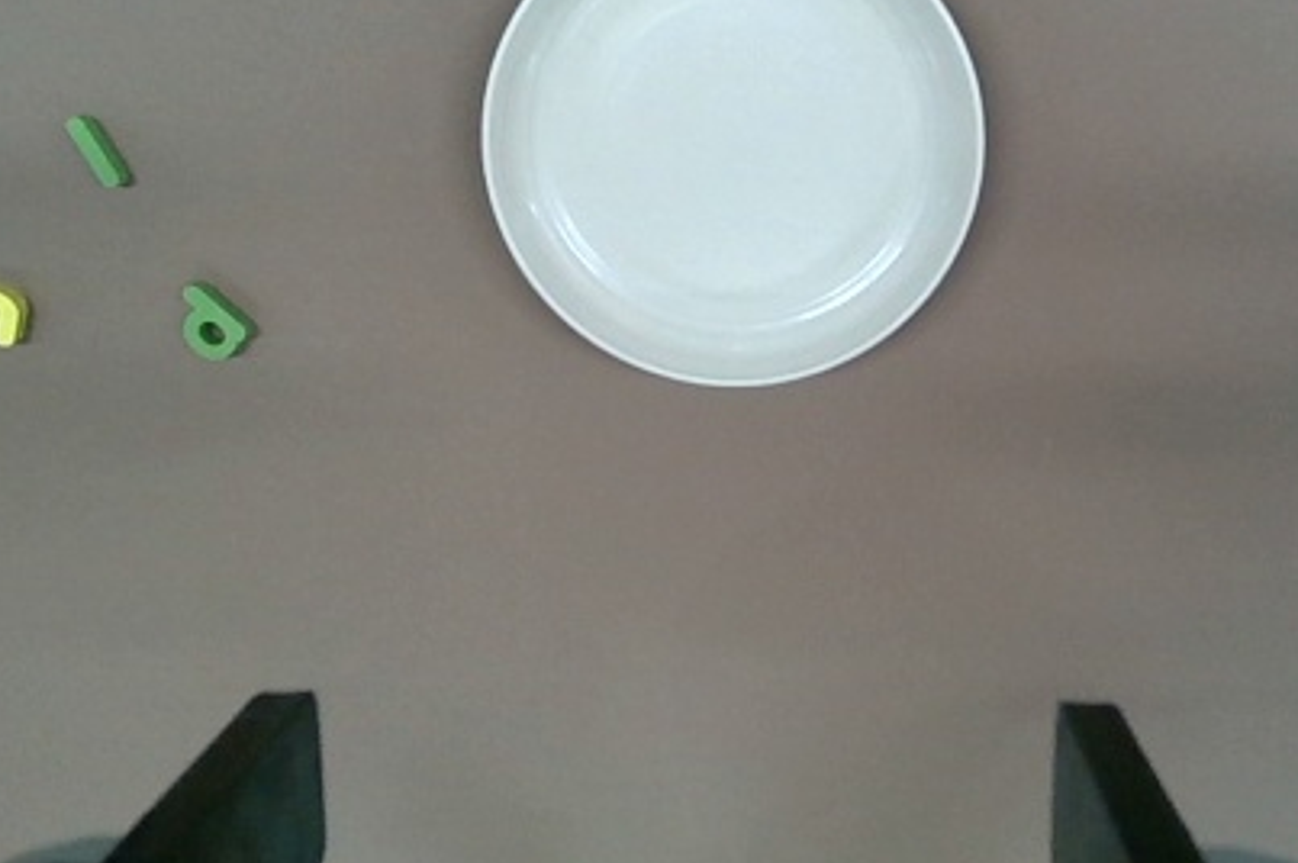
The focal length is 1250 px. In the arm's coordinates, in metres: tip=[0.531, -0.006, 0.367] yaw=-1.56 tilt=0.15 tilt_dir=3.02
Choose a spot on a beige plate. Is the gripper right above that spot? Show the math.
Beige plate: at (732, 136)
Where the gripper would land: (763, 186)
Gap right in the picture ≈ -0.012 m
Gap up in the picture ≈ 0.021 m
Picture right, in the arm's axes = (cos(yaw), sin(yaw)) = (cos(-1.56), sin(-1.56)) = (0.011, -1.000)
Picture up, in the arm's axes = (-sin(yaw), cos(yaw)) = (1.000, 0.011)
Move = gap right × picture right + gap up × picture up = -0.012 × (0.011, -1.000) + 0.021 × (1.000, 0.011) = (0.021, 0.012) m
New position = tip + move = (0.531, -0.006) + (0.021, 0.012) = (0.552, 0.006) m
Distance to move = √(0.021² + 0.012²) = 0.024 m
Lined up (within 0.02 m)? 0.024 ≥ 0.02, so no
